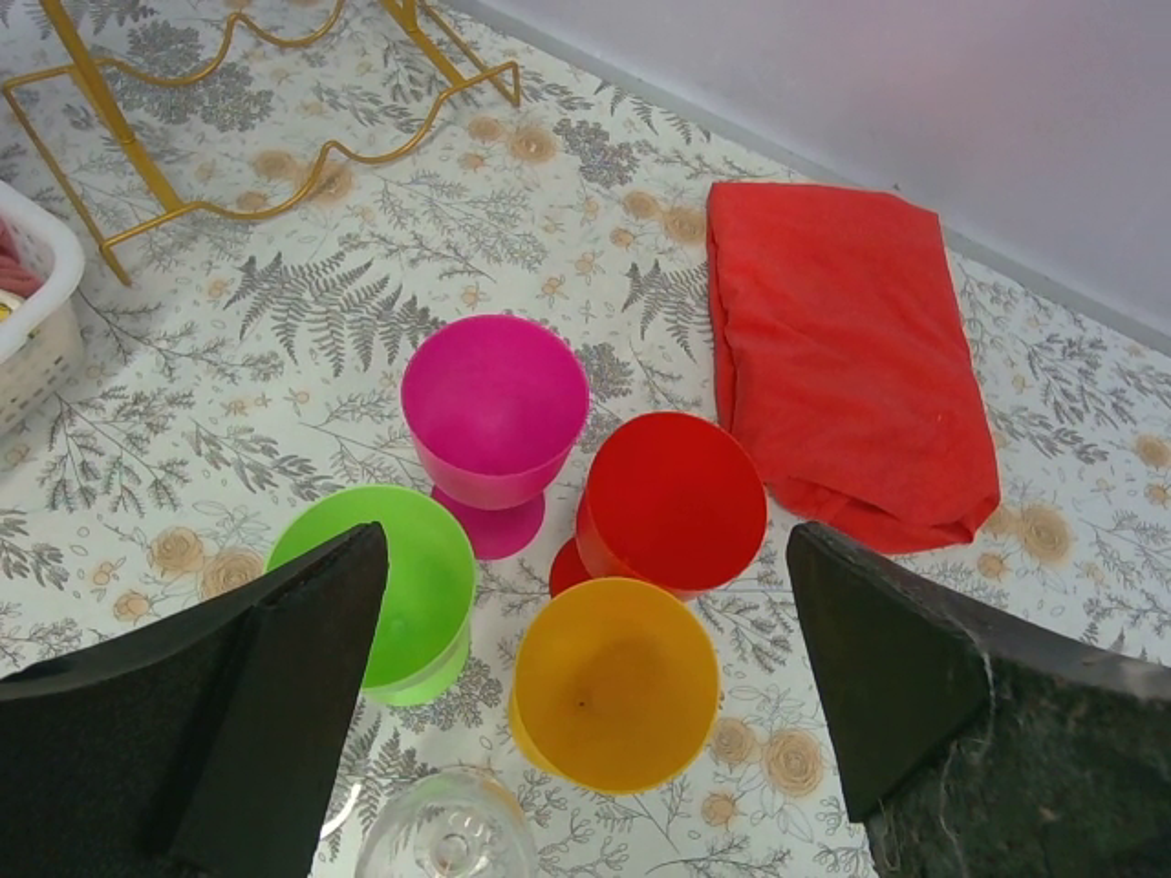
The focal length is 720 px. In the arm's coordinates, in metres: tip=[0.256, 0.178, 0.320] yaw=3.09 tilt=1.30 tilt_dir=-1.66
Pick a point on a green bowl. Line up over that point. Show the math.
Green bowl: pixel (421, 648)
Where the gripper would land: (538, 652)
Offset right in the picture ≈ -0.049 m
Offset up in the picture ≈ 0.003 m
Picture right, in the arm's axes = (cos(yaw), sin(yaw)) = (cos(3.09), sin(3.09)) = (-0.999, 0.052)
Picture up, in the arm's axes = (-sin(yaw), cos(yaw)) = (-0.052, -0.999)
Move = offset right * picture right + offset up * picture up = -0.049 * (-0.999, 0.052) + 0.003 * (-0.052, -0.999) = (0.049, -0.006) m
Goal = tip + move = (0.256, 0.178) + (0.049, -0.006) = (0.305, 0.172) m
Distance to move = sqrt(0.049^2 + (-0.006)^2) = 0.049 m
Lined up before moving (within 0.02 m)? 0.049 >= 0.02, so no
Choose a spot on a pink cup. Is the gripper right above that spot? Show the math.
Pink cup: pixel (494, 388)
Where the gripper would land: (538, 652)
Offset right in the picture ≈ -0.025 m
Offset up in the picture ≈ 0.141 m
Picture right, in the arm's axes = (cos(yaw), sin(yaw)) = (cos(3.09), sin(3.09)) = (-0.999, 0.052)
Picture up, in the arm's axes = (-sin(yaw), cos(yaw)) = (-0.052, -0.999)
Move = offset right * picture right + offset up * picture up = -0.025 * (-0.999, 0.052) + 0.141 * (-0.052, -0.999) = (0.018, -0.142) m
Goal = tip + move = (0.256, 0.178) + (0.018, -0.142) = (0.274, 0.036) m
Distance to move = sqrt(0.018^2 + (-0.142)^2) = 0.143 m
Lined up (within 0.02 m)? 0.143 >= 0.02, so no
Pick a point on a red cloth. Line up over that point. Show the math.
Red cloth: pixel (848, 392)
Where the gripper would land: (538, 652)
Offset right in the picture ≈ 0.219 m
Offset up in the picture ≈ 0.200 m
Picture right, in the arm's axes = (cos(yaw), sin(yaw)) = (cos(3.09), sin(3.09)) = (-0.999, 0.052)
Picture up, in the arm's axes = (-sin(yaw), cos(yaw)) = (-0.052, -0.999)
Move = offset right * picture right + offset up * picture up = 0.219 * (-0.999, 0.052) + 0.200 * (-0.052, -0.999) = (-0.229, -0.188) m
Goal = tip + move = (0.256, 0.178) + (-0.229, -0.188) = (0.027, -0.010) m
Distance to move = sqrt((-0.229)^2 + (-0.188)^2) = 0.296 m
Lined up before moving (within 0.02 m)? 0.296 >= 0.02, so no
